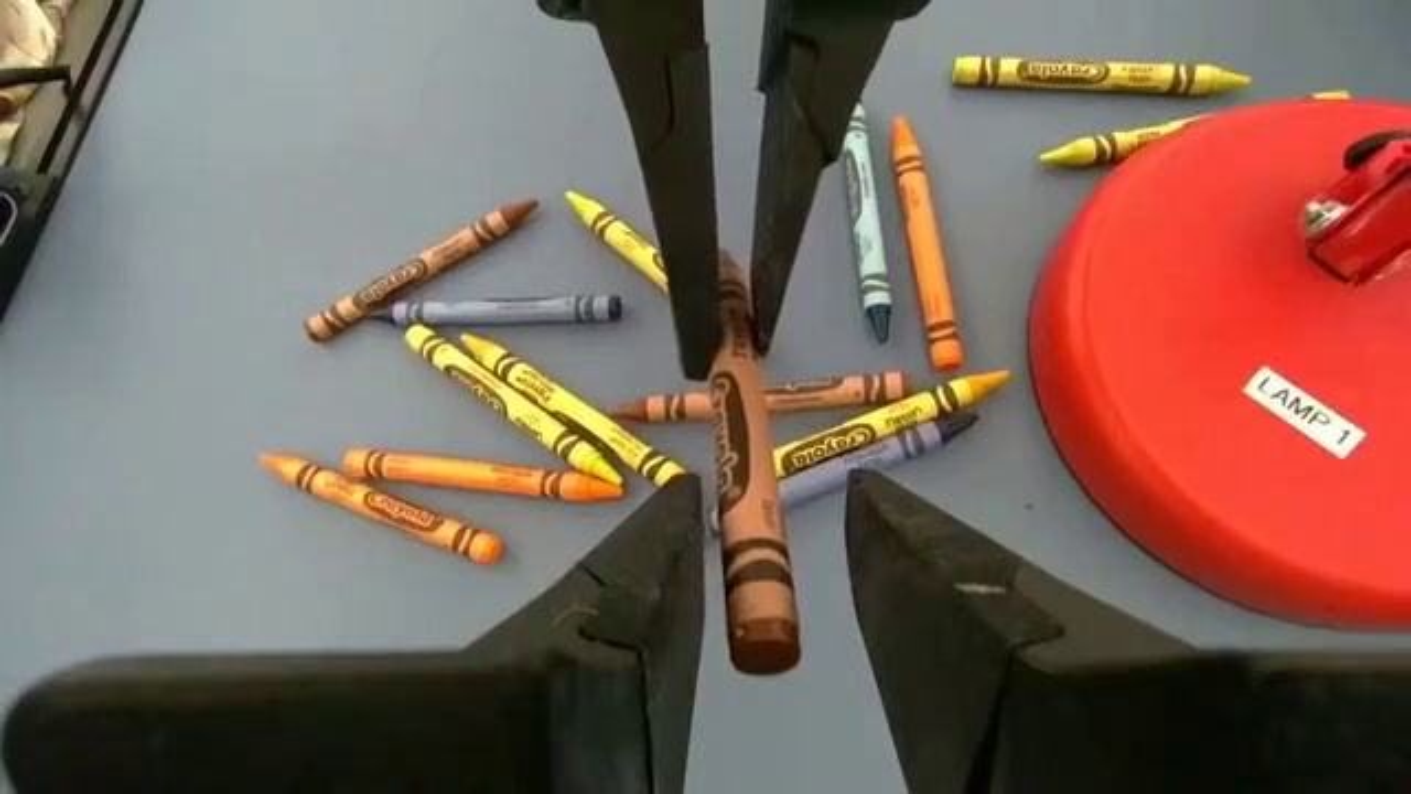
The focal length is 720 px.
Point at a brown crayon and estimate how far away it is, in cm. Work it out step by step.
Location: (501, 221)
Opposite edges: (307, 334), (536, 201)
Size in the image = sqrt((536 - 307)^2 + (334 - 201)^2) = 265 px
Actual size: about 9.1 cm
Depth = focal length * actual size / size in the image = 720 * 9.1 / 265 = 24.7 cm
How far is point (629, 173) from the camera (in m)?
0.258
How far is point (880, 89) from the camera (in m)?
0.254
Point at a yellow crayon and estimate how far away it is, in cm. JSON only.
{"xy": [497, 360], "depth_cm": 23.4}
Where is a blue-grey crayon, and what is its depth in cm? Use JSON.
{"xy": [576, 309], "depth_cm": 23.6}
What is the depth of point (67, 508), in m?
0.246
